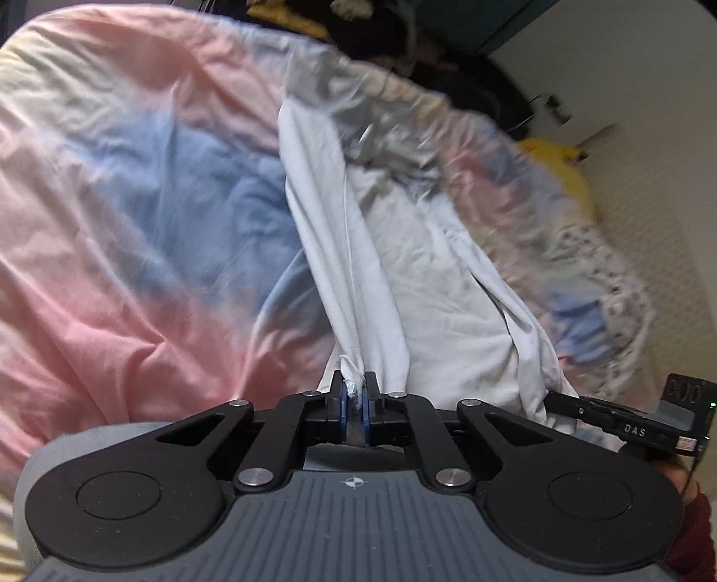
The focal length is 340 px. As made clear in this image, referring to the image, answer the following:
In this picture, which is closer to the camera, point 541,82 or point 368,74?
point 368,74

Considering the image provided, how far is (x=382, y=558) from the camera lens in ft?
0.135

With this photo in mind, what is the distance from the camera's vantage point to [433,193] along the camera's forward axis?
546mm

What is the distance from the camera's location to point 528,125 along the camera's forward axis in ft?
4.853

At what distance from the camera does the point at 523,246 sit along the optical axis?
0.749 metres

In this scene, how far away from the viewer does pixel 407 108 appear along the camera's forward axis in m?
0.658

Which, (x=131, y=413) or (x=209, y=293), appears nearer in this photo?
(x=131, y=413)

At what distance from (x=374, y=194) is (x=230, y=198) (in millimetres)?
196

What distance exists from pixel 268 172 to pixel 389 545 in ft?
1.258

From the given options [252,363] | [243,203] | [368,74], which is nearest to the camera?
[252,363]

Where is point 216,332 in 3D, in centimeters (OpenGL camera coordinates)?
(-11.7, -2.7, -26.9)

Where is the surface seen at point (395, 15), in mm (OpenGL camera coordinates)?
(170, 1193, -1020)

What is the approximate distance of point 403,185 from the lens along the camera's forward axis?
508mm

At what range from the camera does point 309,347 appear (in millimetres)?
301

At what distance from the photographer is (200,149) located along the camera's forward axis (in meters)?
0.317

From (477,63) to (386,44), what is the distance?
0.882 m

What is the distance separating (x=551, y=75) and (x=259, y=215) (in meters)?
1.941

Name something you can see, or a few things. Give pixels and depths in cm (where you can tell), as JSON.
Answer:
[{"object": "long white garment", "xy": [385, 250]}, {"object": "bed cover", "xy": [134, 232], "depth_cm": 24.9}]
